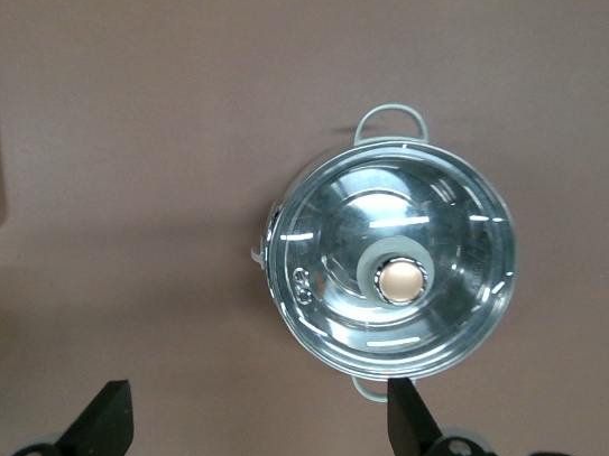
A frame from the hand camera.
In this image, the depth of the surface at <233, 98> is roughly 53.1cm.
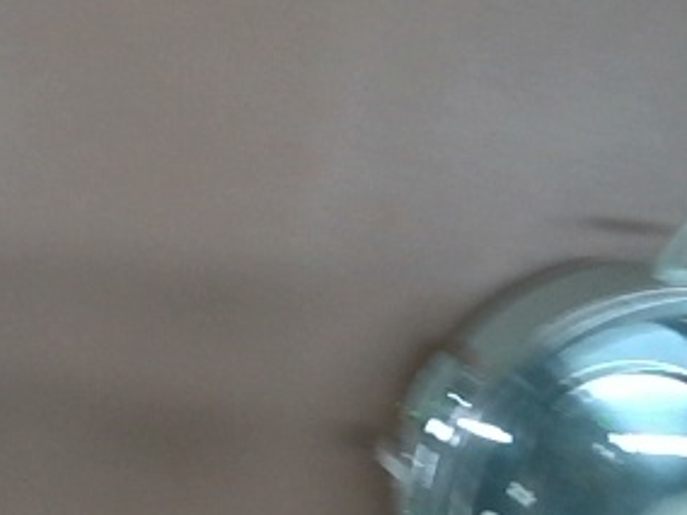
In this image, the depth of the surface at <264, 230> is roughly 56.5cm.
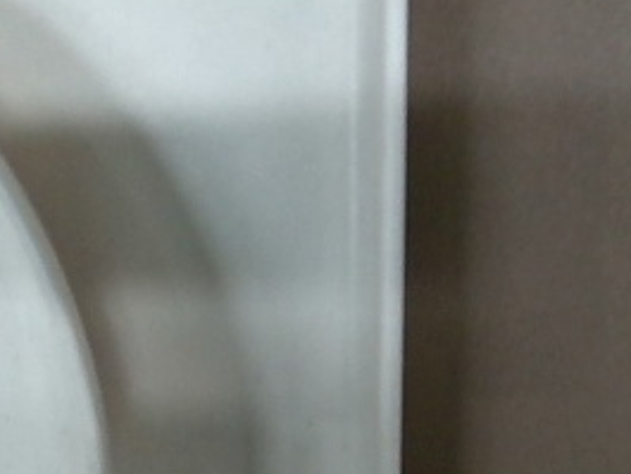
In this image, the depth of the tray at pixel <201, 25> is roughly 14.9cm.
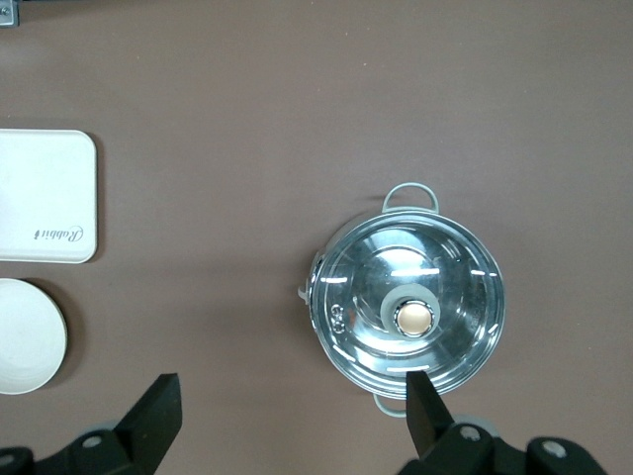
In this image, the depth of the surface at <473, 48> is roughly 57.6cm.
